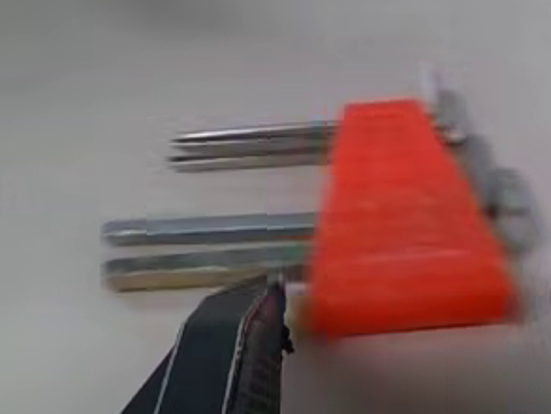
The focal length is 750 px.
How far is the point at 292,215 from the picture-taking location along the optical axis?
0.120m

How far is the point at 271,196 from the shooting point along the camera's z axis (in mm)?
125

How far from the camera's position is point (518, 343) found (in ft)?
0.335

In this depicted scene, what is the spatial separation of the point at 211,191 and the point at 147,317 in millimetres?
26

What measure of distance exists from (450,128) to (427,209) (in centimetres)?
2.7

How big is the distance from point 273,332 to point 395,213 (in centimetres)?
2.5

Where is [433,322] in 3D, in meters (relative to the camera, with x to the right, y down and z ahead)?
(0.021, 0.016, 0.098)

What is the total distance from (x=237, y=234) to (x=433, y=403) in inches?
1.60

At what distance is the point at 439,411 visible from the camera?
96 mm

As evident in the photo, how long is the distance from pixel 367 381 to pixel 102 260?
0.046m

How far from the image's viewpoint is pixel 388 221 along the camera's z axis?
10.6 centimetres

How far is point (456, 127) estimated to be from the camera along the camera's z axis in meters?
0.130

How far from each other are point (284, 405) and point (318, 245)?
2.3 centimetres

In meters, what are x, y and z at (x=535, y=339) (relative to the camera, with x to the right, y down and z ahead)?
(0.037, 0.019, 0.102)

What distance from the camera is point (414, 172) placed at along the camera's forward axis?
116mm

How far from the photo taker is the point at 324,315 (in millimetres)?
99

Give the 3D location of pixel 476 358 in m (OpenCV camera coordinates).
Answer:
(0.028, 0.021, 0.101)

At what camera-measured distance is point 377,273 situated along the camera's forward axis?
0.325 feet
